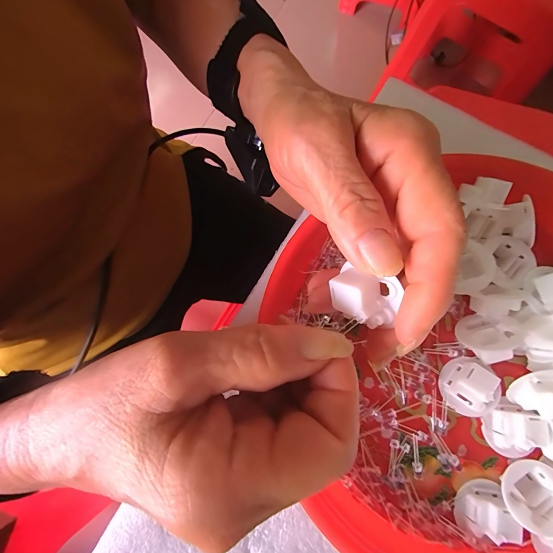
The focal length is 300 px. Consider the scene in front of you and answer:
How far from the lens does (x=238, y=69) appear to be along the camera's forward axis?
0.184m

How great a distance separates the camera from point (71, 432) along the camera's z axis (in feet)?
0.330

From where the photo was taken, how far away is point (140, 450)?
0.090 m

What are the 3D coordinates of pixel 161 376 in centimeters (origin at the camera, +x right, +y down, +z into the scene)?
(-3.6, 3.1, 9.5)

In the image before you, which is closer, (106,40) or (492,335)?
(492,335)

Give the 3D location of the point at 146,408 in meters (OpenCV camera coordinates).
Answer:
(-0.040, 0.041, 0.094)

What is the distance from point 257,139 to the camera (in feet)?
0.731

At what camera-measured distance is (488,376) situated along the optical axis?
17.0 cm

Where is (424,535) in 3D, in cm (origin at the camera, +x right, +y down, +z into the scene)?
(8.2, 14.3, 16.8)

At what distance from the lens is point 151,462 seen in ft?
0.288

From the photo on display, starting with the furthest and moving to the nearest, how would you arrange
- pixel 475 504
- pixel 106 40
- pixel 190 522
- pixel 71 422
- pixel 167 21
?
pixel 167 21, pixel 106 40, pixel 475 504, pixel 71 422, pixel 190 522

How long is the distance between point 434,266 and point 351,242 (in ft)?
0.096

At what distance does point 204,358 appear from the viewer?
0.099 m

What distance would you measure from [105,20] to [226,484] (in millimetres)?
264

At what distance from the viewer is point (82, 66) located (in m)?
0.190

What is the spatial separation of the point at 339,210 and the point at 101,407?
0.343ft

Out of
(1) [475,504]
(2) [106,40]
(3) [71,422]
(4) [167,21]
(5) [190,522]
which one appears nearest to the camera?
(5) [190,522]

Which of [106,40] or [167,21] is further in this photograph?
[167,21]

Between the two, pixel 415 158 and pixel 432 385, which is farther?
pixel 432 385

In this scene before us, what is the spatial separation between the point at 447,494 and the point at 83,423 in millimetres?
192

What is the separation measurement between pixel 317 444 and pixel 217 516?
0.110 ft

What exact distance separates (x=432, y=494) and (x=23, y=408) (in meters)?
0.207

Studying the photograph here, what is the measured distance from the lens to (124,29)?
0.682ft
